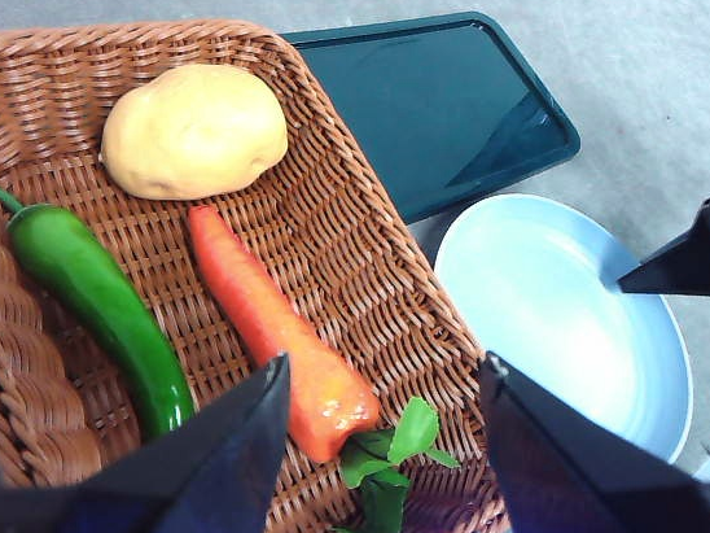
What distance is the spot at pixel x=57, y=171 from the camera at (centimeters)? 31.2 centimetres
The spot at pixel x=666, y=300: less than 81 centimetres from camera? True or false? true
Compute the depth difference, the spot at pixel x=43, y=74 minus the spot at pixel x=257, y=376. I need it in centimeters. 18.3 centimetres
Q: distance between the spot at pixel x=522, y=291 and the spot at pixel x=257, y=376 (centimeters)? 32.9 centimetres
